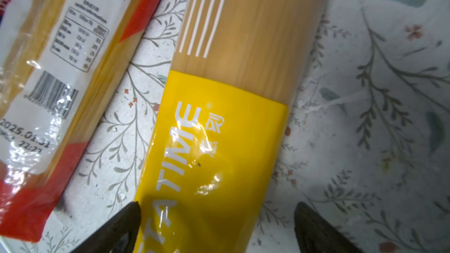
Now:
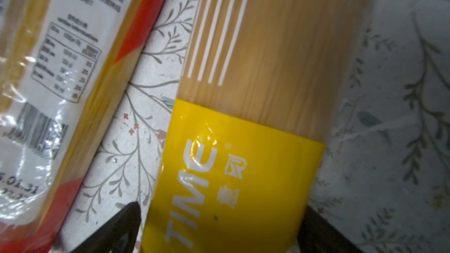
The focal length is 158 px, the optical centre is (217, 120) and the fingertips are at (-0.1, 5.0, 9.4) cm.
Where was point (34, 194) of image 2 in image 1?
[46, 148]
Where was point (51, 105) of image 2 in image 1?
[65, 73]
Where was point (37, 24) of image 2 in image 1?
[58, 8]
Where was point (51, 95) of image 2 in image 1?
[66, 64]
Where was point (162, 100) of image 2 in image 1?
[158, 78]
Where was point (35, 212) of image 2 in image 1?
[45, 164]
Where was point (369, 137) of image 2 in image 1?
[330, 109]
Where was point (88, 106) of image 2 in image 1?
[95, 75]
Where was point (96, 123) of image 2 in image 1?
[101, 93]
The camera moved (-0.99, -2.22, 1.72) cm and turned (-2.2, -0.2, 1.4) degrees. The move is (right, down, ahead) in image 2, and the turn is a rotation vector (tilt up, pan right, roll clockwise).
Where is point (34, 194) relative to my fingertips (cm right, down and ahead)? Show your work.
Same point in image 1: (46, 148)
Lens distortion: small
Without the rotation = (46, 148) rotated by (2.2, 0.2, -1.4) degrees = (49, 146)
Parallax in y = 146 - 194 = -48 px
Pixels from centre = 146 - 120 = 26 px
Depth = (focal length * move down - pixels from centre * move ahead) / parallax = (158 * (-2.22) - 26 * 1.72) / (-48) = (-350.76 - 44.72) / (-48) = -395.48 / (-48) = 8.2 cm
Right of the camera ~ -9.5 cm
Down from the camera ~ 3.6 cm
Offset = (right, down, depth) - fingertips = (-9.5, 3.6, 8.2) - (-0.1, 5.0, 9.4) = (-9.4, -1.4, -1.2) cm
Would closing now pinch that exact spot? no
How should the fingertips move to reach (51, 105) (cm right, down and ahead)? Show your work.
Same point in image 1: (65, 73)
Lens distortion: small
Without the rotation = (65, 73) rotated by (2.2, 0.2, -1.4) degrees = (63, 70)
Parallax in y = 70 - 105 = -35 px
Pixels from centre = 70 - 120 = -50 px
Depth = (focal length * move down - pixels from centre * move ahead) / parallax = (158 * (-2.22) - (-50) * 1.72) / (-35) = (-350.76 - (-86)) / (-35) = -264.76 / (-35) = 7.6 cm
Right of the camera = (x - centre x) * depth / focal length = (51 - 217) * 7.6 / 158 = -8.0 cm
Down from the camera = (y - centre y) * depth / focal length = (105 - 120) * 7.6 / 158 = -0.7 cm
Offset = (right, down, depth) - fingertips = (-8.0, -0.7, 7.6) - (-0.1, 5.0, 9.4) = (-7.9, -5.7, -1.8) cm
Would closing now pinch that exact spot? no
